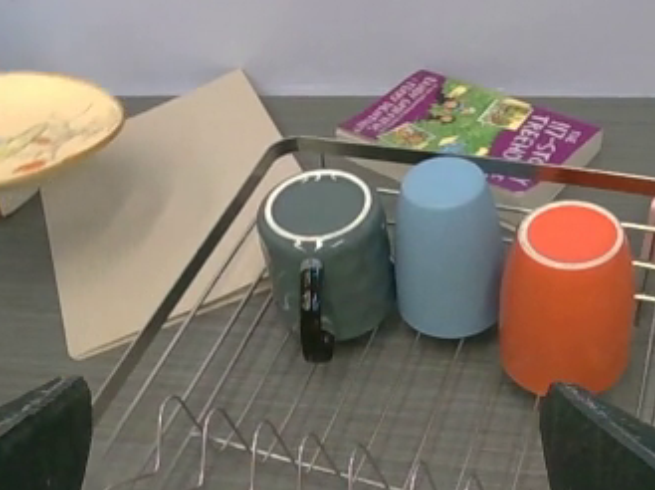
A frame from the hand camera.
1. In image terms, is the needed movement of the orange cup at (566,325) to the left or to the right to align it with the gripper?
left
2. Which way, left or right, should the grey mug be dragged across the image to reach the orange cup?
right
3. right or left: where does the orange cup have to go to get to the dish rack at (367,489)?
left
4. Relative to the photo, should the orange cup be pushed down or up so it arrives at the grey mug?
up
